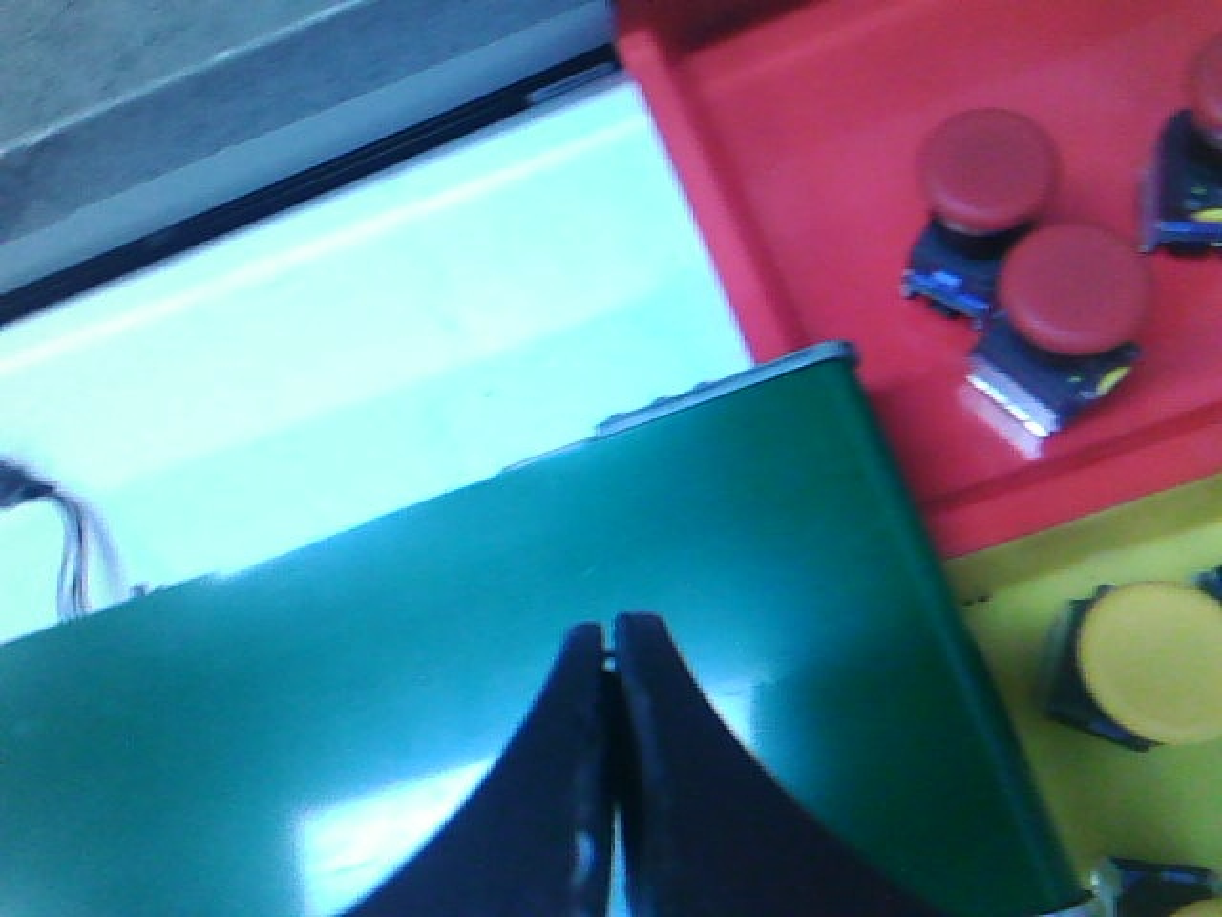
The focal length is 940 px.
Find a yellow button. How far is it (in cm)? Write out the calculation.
Location: (1152, 635)
Edge pixels: (1149, 583), (1149, 738)
Size in the image = 738 - 583 = 155 px
Actual size ~ 3.6 cm
Distance from the camera = focal length * actual size / size in the image = 940 * 3.6 / 155 = 21.8 cm
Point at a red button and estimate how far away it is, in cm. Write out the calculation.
Location: (1075, 291)
Edge pixels: (1075, 226), (1075, 354)
Size in the image = 354 - 226 = 128 px
Actual size ~ 3.5 cm
Distance from the camera = focal length * actual size / size in the image = 940 * 3.5 / 128 = 25.7 cm
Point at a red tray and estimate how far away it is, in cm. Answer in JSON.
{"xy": [795, 109], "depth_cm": 37.3}
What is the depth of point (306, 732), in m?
0.272
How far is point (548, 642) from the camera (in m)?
0.265
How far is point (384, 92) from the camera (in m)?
0.370
